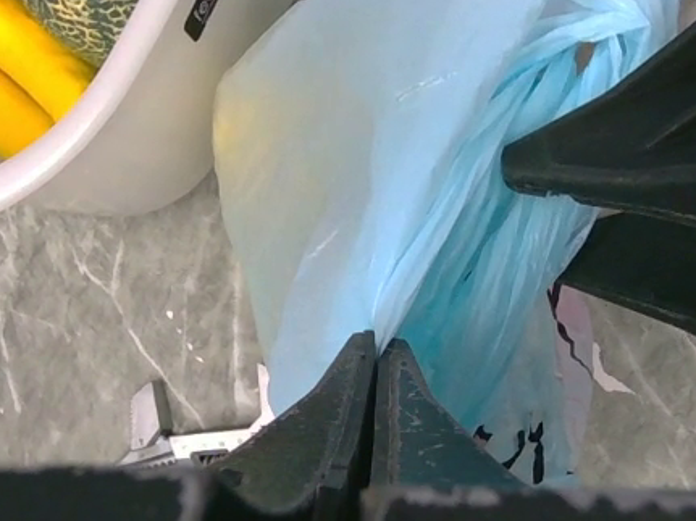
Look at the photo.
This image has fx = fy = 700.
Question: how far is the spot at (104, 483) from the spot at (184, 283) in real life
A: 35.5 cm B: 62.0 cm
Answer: A: 35.5 cm

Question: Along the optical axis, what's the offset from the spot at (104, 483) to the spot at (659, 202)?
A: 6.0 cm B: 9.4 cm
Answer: B: 9.4 cm

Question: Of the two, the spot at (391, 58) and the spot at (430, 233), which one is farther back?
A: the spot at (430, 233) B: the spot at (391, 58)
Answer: B: the spot at (391, 58)

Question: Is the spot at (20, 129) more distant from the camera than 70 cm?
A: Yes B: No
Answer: B: No

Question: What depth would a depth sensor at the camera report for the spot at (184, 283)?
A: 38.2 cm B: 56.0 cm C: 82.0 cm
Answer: A: 38.2 cm

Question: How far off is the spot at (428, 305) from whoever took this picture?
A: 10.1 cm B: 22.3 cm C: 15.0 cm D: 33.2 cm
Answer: C: 15.0 cm

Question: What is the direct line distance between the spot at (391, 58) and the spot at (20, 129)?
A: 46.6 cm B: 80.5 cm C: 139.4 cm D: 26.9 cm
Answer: D: 26.9 cm

